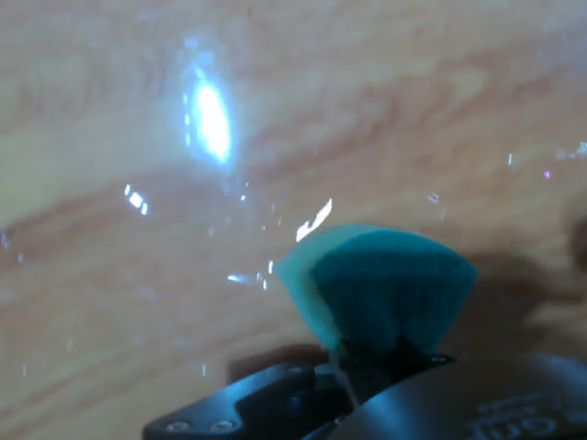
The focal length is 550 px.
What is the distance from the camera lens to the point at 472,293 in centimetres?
23.4

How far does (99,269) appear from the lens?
0.225 m

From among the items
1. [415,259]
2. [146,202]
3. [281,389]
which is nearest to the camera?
[281,389]

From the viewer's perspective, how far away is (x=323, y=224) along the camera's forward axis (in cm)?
22.9

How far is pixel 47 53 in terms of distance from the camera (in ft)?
0.723

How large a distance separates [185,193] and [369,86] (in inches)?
3.45

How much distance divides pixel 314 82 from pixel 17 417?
0.184m

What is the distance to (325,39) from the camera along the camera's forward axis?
226mm

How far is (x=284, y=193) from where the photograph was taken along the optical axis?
22.8 centimetres

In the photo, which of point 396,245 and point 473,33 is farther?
point 473,33

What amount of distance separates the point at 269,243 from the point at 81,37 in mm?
112

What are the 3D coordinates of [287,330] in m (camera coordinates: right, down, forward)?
(-0.002, 0.046, 0.230)

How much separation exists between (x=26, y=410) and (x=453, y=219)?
19.3 centimetres

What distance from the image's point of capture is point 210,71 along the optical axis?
22.4cm

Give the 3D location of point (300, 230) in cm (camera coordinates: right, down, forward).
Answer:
(0.3, 0.4, 22.9)

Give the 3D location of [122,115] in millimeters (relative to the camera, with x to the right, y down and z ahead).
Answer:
(-69, -42, 223)

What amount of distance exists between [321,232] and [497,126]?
3.35 inches

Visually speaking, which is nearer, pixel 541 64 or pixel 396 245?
pixel 396 245

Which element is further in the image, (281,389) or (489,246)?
(489,246)

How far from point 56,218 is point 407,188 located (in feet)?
0.473

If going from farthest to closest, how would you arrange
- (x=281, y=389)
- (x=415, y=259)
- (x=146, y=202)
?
(x=146, y=202) → (x=415, y=259) → (x=281, y=389)

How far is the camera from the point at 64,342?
0.740 feet

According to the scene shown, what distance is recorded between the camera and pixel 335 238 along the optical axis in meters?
0.202
